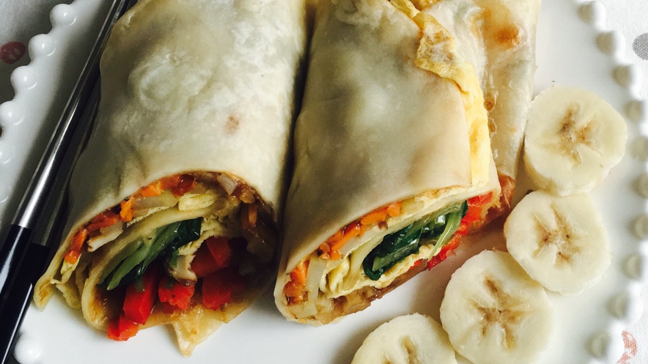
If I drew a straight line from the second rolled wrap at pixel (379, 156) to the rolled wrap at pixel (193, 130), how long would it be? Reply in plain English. Roughly 55 mm.
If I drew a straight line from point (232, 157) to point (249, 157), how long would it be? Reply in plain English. Roughly 6 mm.
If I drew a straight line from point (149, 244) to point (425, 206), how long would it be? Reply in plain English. Roughly 82 mm.
